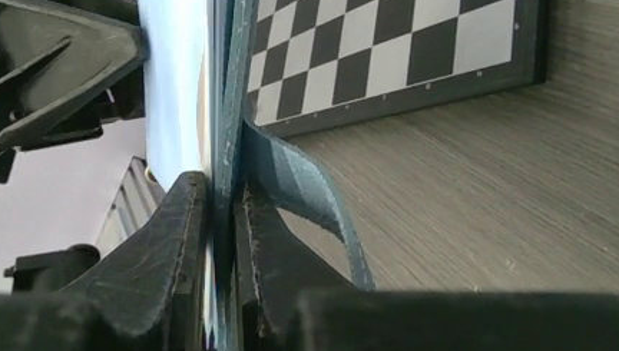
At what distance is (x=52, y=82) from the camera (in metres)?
0.239

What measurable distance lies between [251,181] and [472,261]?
21.8 cm

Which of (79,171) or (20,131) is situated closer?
(20,131)

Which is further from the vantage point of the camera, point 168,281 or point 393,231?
point 393,231

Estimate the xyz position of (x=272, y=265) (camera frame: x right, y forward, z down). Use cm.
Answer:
(-0.6, 9.0, 1.3)

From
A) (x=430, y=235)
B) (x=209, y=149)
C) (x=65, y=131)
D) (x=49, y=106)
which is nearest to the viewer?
(x=209, y=149)

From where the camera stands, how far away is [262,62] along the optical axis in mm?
524

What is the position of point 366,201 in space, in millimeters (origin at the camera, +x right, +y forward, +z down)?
(35, 406, 16)

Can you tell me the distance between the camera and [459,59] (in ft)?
1.116

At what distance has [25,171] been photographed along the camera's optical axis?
74.7cm

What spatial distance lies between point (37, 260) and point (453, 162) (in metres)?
0.342

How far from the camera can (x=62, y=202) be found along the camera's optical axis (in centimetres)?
78.5

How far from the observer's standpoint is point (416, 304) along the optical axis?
35 millimetres

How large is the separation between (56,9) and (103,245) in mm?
619

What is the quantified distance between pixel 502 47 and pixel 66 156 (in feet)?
1.986

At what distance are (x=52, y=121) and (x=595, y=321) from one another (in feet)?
0.778

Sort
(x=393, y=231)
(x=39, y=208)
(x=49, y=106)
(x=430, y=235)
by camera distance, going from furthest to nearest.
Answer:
(x=39, y=208) → (x=393, y=231) → (x=430, y=235) → (x=49, y=106)

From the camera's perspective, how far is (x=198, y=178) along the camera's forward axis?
136mm

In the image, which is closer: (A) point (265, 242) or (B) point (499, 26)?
(A) point (265, 242)

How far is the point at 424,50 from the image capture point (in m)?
0.364

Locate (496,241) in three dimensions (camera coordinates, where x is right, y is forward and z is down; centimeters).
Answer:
(9.0, 32.0, 3.1)

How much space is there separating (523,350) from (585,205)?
0.902 ft

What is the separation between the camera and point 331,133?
0.455 m
